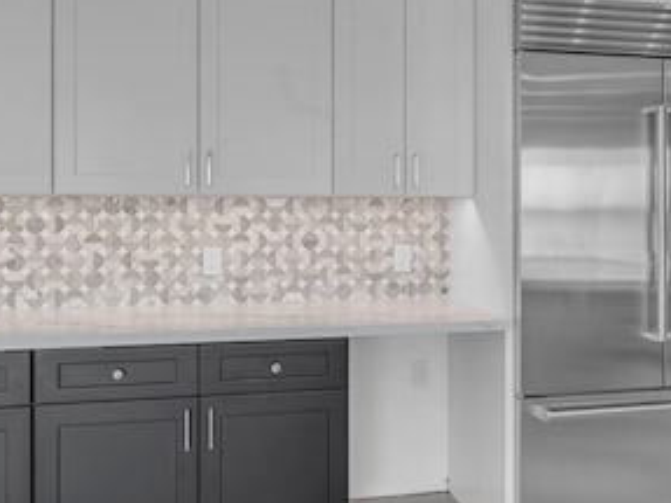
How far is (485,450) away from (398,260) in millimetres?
872

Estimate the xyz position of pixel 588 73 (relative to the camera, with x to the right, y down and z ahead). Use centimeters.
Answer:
(93, -66, 310)

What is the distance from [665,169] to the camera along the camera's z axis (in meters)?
3.15

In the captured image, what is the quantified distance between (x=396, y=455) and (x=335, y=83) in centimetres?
166

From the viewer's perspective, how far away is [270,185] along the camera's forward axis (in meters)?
3.21

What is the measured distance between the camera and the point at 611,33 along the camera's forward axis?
3105 millimetres

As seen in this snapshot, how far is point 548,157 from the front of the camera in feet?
10.1

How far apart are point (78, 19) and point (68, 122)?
1.22ft

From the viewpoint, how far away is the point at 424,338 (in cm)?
378

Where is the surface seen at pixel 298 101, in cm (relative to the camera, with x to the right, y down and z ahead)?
(-14, -57, 322)

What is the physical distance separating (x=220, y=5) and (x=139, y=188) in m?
0.74

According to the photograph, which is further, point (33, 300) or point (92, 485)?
point (33, 300)

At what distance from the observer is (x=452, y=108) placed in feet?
11.0

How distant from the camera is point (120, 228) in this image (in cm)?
344

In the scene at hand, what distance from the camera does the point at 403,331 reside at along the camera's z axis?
9.82 ft

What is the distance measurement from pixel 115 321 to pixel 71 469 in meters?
0.54

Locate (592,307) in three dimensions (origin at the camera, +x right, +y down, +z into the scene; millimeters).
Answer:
(955, 205, 3161)

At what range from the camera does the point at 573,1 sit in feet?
10.1

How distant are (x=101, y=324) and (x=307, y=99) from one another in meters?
1.12

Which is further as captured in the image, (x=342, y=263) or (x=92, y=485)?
(x=342, y=263)

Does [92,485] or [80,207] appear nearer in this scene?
[92,485]
